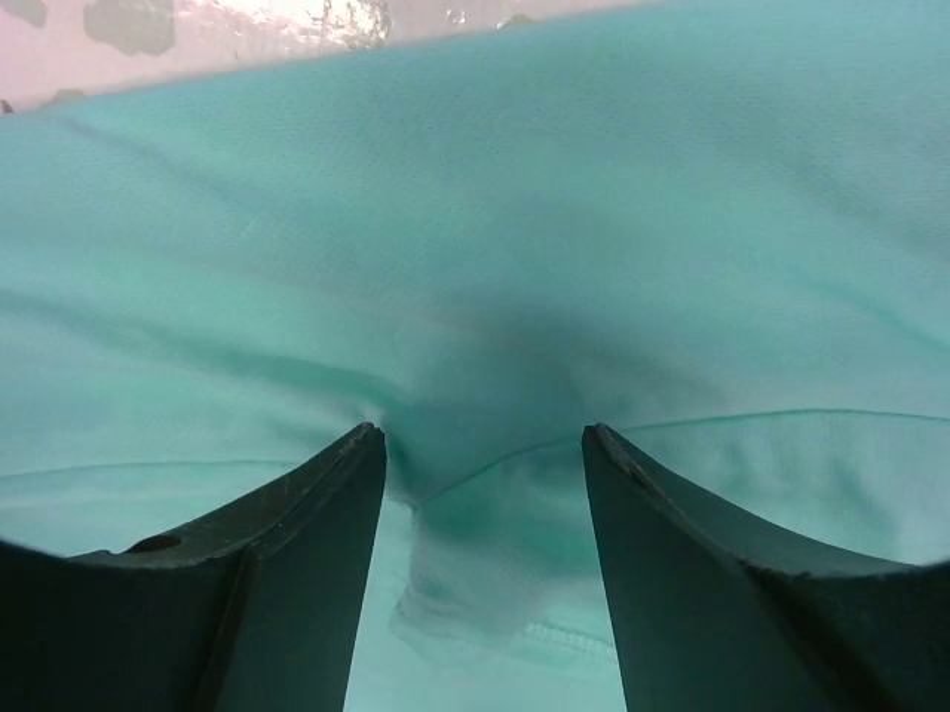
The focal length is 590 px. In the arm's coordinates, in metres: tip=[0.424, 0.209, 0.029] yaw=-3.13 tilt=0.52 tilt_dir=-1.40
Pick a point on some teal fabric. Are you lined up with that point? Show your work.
Teal fabric: pixel (658, 221)
Spot straight below the gripper: (484, 423)
Error right in the picture: about 0.041 m
Error up in the picture: about 0.054 m
Picture right, in the arm's axes = (cos(yaw), sin(yaw)) = (cos(-3.13), sin(-3.13)) = (-1.000, -0.012)
Picture up, in the arm's axes = (-sin(yaw), cos(yaw)) = (0.012, -1.000)
Move = error right * picture right + error up * picture up = 0.041 * (-1.000, -0.012) + 0.054 * (0.012, -1.000) = (-0.040, -0.054) m
New position = tip + move = (0.424, 0.209) + (-0.040, -0.054) = (0.384, 0.155) m
Length of the move = sqrt((-0.040)^2 + (-0.054)^2) = 0.067 m
Lined up (within 0.02 m)? 0.067 >= 0.02, so no
